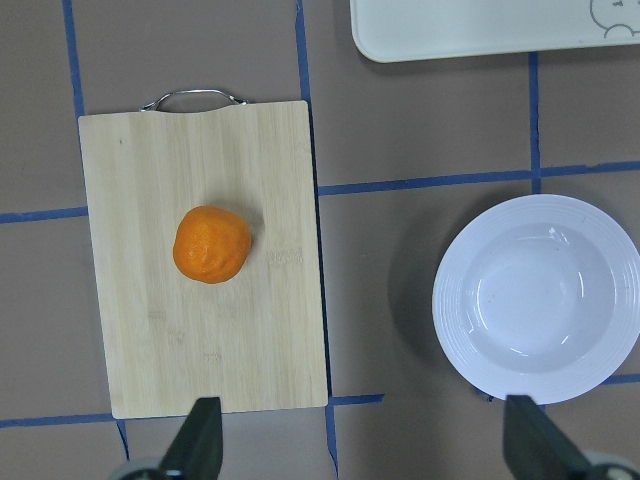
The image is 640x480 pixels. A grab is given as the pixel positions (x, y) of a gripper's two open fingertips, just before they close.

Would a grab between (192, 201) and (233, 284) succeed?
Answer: Yes

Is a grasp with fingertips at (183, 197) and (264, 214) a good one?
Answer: No

